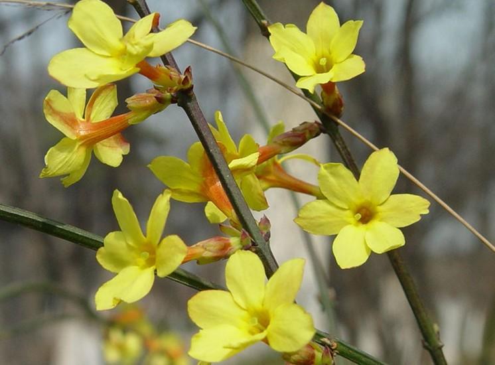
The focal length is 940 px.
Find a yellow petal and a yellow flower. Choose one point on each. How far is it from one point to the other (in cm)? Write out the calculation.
Yellow petal: pixel (87, 68), depth ≈ 16.6 cm
Yellow flower: pixel (361, 209), depth ≈ 18.0 cm
Offset across the image ≈ 5.6 cm
Depth offset = 18.0 - 16.6 = 1.4 cm
Distance = sqrt(offset across the image^2 + depth offset^2) = sqrt(5.6^2 + 1.4^2) = 5.8 cm
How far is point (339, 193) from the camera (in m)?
0.178
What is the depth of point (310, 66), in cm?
18.5
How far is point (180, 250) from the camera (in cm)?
15.6
